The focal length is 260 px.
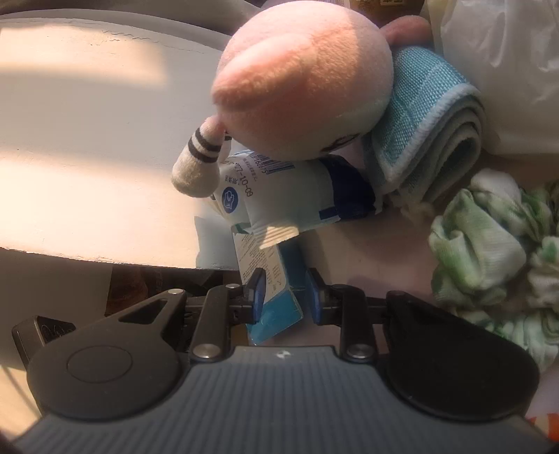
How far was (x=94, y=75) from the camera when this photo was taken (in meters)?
0.208

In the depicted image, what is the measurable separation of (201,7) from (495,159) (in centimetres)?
44.5

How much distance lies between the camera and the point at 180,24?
26.4cm

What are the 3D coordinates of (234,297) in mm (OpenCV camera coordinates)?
(-19, 30, 97)

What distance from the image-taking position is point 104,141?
0.692ft

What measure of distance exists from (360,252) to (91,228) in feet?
0.736

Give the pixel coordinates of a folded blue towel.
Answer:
(429, 132)

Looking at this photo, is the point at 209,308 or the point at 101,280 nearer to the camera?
the point at 209,308

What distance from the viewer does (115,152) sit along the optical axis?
0.217 m

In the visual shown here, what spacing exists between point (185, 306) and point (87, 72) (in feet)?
0.998

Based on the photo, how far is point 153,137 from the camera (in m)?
0.246

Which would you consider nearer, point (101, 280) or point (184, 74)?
point (184, 74)

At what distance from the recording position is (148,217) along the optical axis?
0.749ft

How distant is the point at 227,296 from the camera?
9.1 cm

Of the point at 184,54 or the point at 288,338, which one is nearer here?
the point at 288,338

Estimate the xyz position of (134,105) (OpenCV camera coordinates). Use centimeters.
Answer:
(-16.7, -12.7, 23.7)

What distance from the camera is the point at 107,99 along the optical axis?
0.711ft

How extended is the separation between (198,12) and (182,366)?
1.520ft

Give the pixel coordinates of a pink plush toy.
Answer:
(304, 80)
